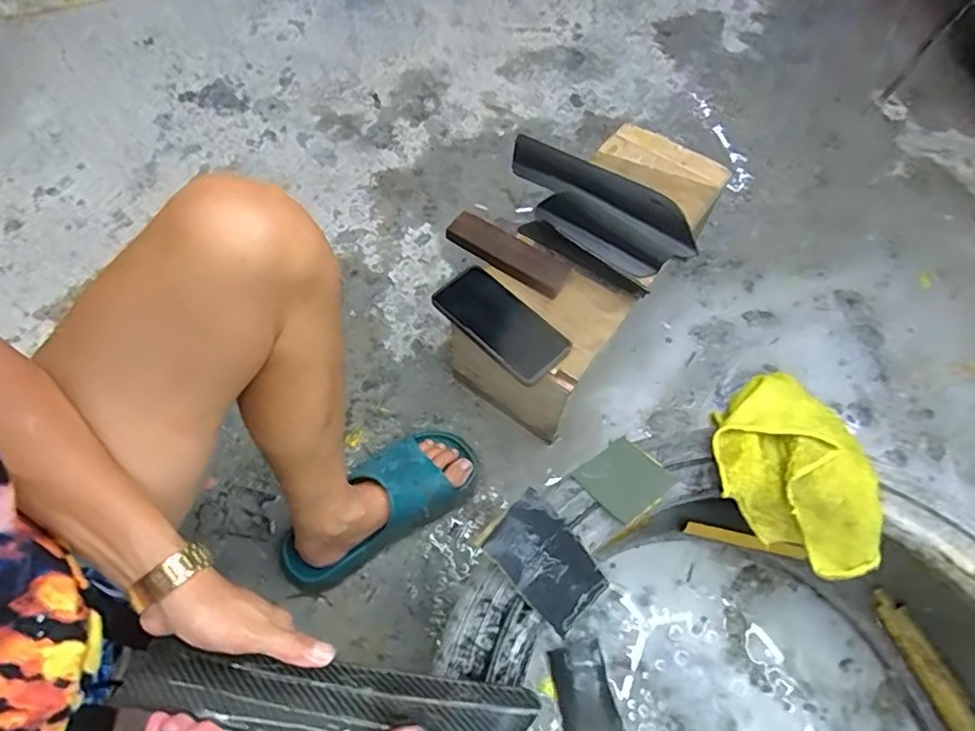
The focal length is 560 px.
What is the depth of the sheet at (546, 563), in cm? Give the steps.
Edges: (502, 517), (588, 607)
Actual size across the line of sight ~ 10.8 cm
Apparent size = sqrt((588 - 502)**2 + (607 - 517)**2) = 124 px
Depth = focal length * actual size / apparent size = 560 * 10.8 / 124 = 48.8 cm
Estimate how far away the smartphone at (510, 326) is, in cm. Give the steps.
Edges: (448, 282), (552, 370)
Actual size across the line of sight ~ 16.1 cm
Apparent size = sqrt((552 - 448)**2 + (370 - 282)**2) = 136 px
Depth = focal length * actual size / apparent size = 560 * 16.1 / 136 = 66.3 cm
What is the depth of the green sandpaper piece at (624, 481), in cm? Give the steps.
Edges: (599, 452), (652, 506)
Actual size across the line of sight ~ 7.1 cm
Apparent size = sqrt((652 - 599)**2 + (506 - 452)**2) = 76 px
Depth = focal length * actual size / apparent size = 560 * 7.1 / 76 = 52.3 cm
